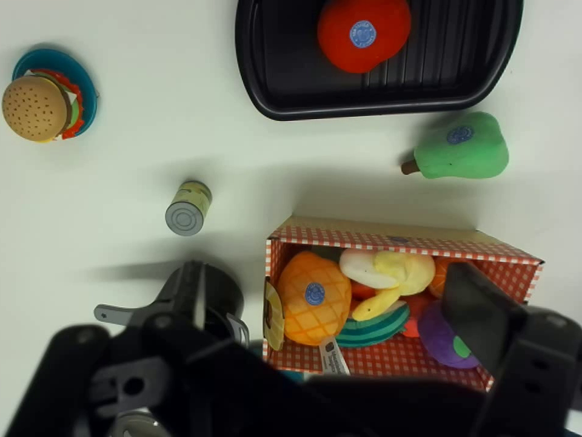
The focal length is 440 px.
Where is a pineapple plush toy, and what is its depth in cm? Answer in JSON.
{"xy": [313, 286], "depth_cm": 45.4}
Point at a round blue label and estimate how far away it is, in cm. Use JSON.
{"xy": [362, 31], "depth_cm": 37.0}
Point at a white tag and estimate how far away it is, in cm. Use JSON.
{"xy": [329, 360], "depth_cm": 43.4}
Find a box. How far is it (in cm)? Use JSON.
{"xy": [396, 357], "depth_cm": 54.1}
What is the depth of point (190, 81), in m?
0.480
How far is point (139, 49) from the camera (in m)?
0.469
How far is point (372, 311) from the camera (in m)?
0.477
